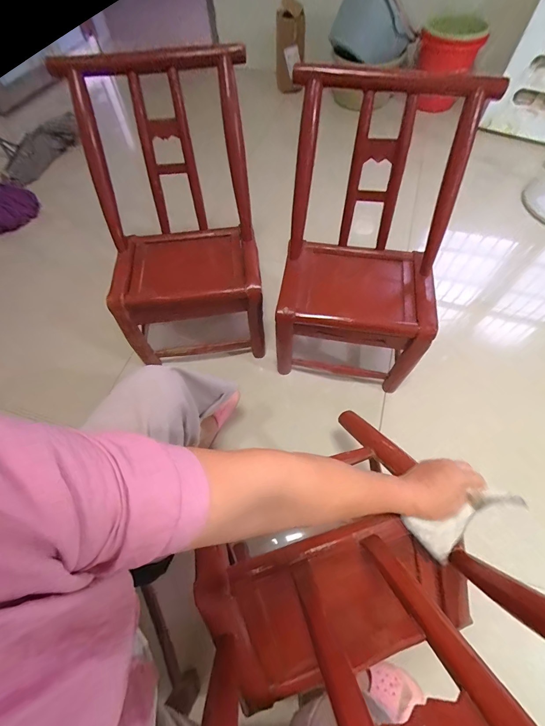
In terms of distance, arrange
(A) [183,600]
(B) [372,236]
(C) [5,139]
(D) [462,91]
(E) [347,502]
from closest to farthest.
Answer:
(E) [347,502], (D) [462,91], (A) [183,600], (B) [372,236], (C) [5,139]

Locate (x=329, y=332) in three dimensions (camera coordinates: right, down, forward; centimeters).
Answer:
(13.7, -7.2, 76.7)

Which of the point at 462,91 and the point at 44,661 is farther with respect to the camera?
the point at 462,91

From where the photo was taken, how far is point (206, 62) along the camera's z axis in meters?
0.680

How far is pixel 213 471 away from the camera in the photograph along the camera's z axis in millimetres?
265

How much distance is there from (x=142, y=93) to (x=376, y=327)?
815mm

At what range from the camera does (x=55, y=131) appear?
1.313m

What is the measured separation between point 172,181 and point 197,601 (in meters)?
0.873

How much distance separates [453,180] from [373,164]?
0.167 metres

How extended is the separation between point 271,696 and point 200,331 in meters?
0.965

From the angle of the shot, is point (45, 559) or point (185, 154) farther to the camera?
point (185, 154)

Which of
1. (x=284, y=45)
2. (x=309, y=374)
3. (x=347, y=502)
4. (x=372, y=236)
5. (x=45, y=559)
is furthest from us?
(x=284, y=45)

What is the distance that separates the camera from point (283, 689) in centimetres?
48.3

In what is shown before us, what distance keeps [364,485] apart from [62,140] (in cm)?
180.8

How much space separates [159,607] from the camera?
687mm

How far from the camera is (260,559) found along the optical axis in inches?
17.08

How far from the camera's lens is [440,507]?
41.5cm

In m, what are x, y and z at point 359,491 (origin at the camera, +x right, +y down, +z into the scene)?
(0.094, 0.139, 0.348)

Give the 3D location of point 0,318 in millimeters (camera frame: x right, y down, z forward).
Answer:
(-1071, -176, 1264)

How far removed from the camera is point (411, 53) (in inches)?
64.08

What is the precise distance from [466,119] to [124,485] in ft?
2.671

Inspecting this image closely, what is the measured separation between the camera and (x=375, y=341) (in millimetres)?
772

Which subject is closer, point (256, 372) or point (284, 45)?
point (256, 372)
